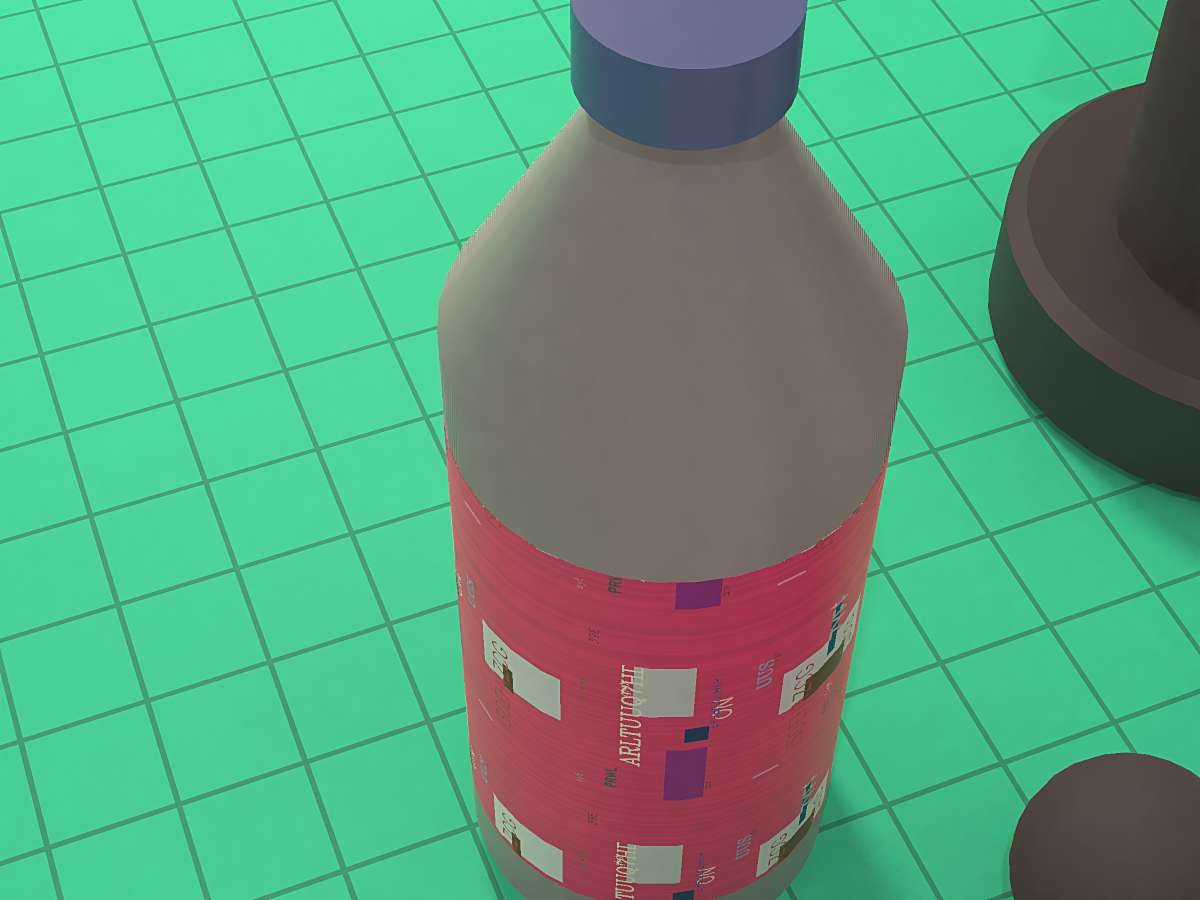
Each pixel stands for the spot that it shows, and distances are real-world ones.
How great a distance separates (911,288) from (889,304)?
0.20 meters

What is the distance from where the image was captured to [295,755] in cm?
40.4

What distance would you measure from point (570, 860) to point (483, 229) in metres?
0.12

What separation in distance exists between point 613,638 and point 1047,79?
29.7 cm

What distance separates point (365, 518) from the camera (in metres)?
0.44

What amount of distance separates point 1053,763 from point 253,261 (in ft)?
0.74

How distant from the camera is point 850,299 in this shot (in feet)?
0.92

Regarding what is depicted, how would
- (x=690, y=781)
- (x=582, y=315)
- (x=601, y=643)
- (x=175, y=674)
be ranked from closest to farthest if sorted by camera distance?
(x=582, y=315) < (x=601, y=643) < (x=690, y=781) < (x=175, y=674)

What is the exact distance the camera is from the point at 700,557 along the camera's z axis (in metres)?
0.28

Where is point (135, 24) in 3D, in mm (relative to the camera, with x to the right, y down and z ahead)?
(-128, -118, 554)

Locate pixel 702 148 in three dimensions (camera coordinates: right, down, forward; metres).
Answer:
(0.013, -0.038, 0.253)

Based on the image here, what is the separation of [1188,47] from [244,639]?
0.752ft

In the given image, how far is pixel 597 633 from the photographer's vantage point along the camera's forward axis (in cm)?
30.3

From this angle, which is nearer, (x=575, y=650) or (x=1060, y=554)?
(x=575, y=650)

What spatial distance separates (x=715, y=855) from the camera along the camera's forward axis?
0.35 metres

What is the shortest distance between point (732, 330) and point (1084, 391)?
19.6 cm

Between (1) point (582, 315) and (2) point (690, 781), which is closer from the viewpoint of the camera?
(1) point (582, 315)

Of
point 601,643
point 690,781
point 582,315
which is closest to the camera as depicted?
point 582,315

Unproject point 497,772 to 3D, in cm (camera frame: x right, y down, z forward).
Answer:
(-1.8, 5.7, 35.8)

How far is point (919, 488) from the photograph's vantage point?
45.0 centimetres

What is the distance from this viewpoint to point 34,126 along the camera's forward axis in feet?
1.73

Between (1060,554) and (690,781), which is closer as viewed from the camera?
(690,781)

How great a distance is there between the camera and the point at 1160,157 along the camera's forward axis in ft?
1.40
